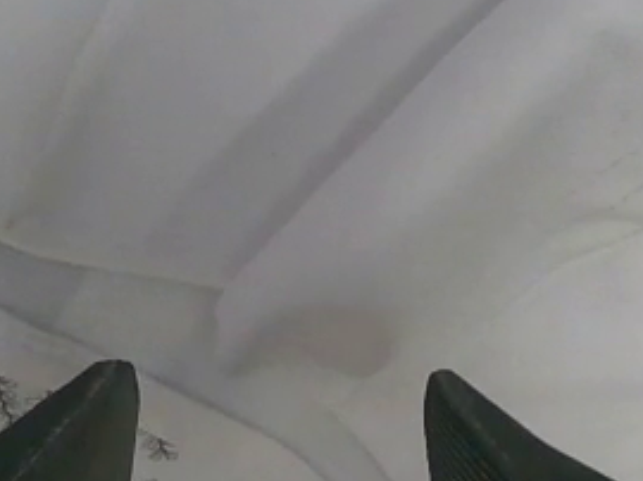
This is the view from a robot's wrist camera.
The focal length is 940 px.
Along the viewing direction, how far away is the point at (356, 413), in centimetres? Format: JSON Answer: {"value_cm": 20.6}
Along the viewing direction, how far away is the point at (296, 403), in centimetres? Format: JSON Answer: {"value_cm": 20.5}
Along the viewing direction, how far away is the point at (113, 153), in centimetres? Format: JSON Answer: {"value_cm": 18.0}
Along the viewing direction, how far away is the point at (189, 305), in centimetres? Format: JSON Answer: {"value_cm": 19.5}
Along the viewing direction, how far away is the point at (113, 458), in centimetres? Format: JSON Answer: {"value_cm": 13.4}
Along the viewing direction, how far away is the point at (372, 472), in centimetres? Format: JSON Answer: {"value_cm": 21.4}
